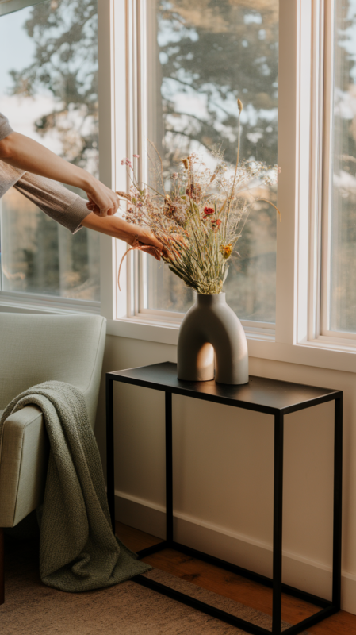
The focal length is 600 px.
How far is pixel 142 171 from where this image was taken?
98.5 inches

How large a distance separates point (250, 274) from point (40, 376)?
3.04ft

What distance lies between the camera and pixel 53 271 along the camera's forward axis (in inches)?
119

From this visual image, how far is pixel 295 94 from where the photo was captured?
1.87m

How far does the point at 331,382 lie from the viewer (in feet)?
6.10

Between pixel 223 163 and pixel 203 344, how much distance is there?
2.36ft

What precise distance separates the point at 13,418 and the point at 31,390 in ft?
0.55

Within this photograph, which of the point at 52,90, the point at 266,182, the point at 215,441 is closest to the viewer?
the point at 266,182

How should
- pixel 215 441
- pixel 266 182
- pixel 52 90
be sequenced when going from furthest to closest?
pixel 52 90 > pixel 215 441 > pixel 266 182

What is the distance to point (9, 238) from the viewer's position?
10.7 ft

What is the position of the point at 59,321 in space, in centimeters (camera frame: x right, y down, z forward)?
(-49, 2, 249)

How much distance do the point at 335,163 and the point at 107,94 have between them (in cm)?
105

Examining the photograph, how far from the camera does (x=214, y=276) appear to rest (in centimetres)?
189

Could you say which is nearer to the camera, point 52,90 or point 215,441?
point 215,441

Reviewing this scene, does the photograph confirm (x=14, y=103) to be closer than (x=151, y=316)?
No

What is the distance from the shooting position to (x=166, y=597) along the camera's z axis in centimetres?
197

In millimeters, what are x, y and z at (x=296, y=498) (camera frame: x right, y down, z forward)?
(389, 596, 1971)

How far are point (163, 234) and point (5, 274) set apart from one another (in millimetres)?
1684

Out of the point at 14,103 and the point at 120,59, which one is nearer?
the point at 120,59

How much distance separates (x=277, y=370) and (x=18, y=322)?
1161 millimetres

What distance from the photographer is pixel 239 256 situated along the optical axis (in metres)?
2.21

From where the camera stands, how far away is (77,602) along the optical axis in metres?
1.93

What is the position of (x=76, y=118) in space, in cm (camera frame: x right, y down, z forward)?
(-48, -93, 281)
